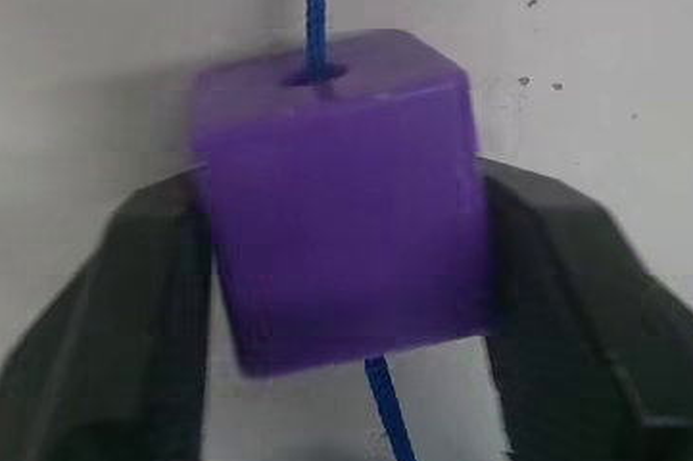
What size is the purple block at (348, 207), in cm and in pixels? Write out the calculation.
Physical size ≈ 3.1 cm
Edges: (322, 83), (380, 351)
Size in pixels = √((380 − 322)² + (351 − 83)²) = 274 px
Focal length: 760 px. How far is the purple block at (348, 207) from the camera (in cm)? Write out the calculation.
Depth = focal length × physical size / size in pixels = 760 × 3.1 / 274 = 8.6 cm
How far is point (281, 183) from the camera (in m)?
0.080
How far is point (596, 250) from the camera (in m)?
0.070
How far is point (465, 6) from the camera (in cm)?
10.2
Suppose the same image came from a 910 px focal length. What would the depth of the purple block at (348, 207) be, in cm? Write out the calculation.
Depth = focal length × physical size / size in pixels = 910 × 3.1 / 274 = 10.3 cm
